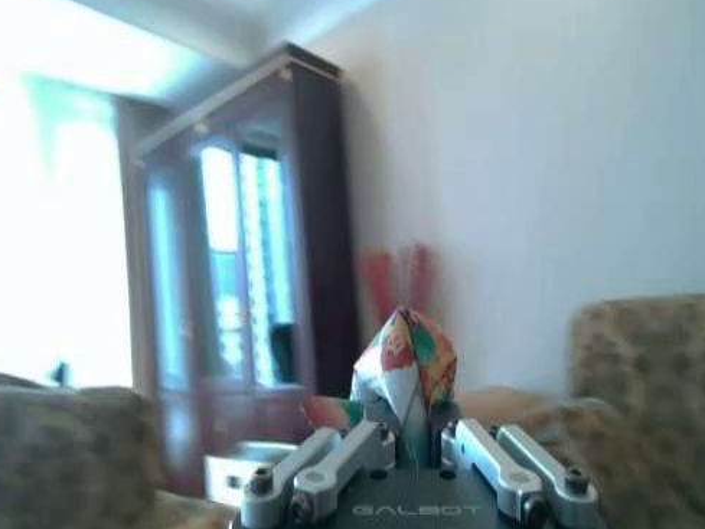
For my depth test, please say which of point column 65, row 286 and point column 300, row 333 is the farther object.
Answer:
Point column 65, row 286, I'd say.
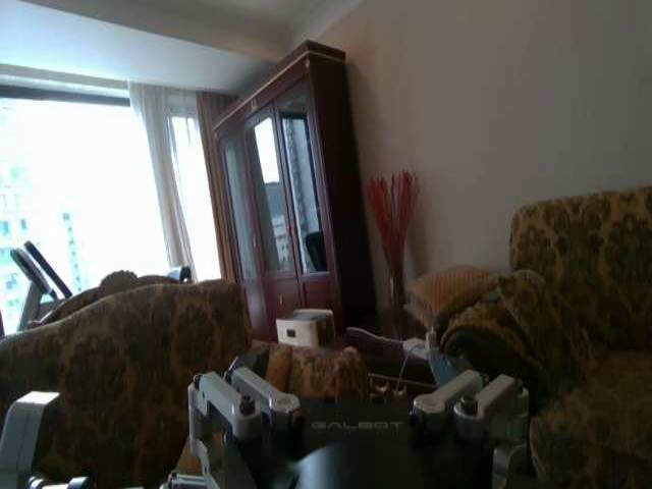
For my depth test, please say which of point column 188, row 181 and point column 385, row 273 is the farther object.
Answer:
Point column 188, row 181, I'd say.
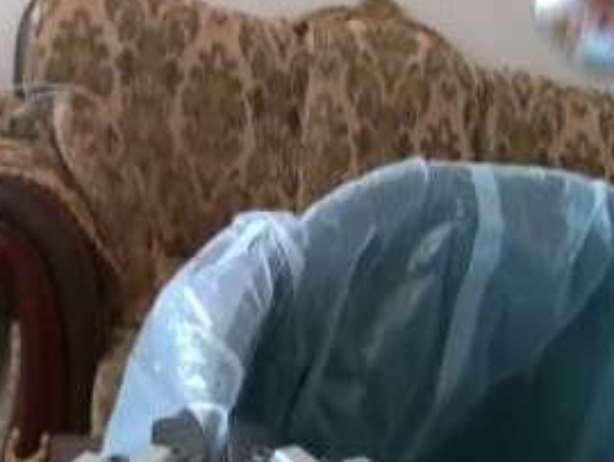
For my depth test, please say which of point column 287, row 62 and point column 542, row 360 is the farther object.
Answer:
Point column 287, row 62, I'd say.
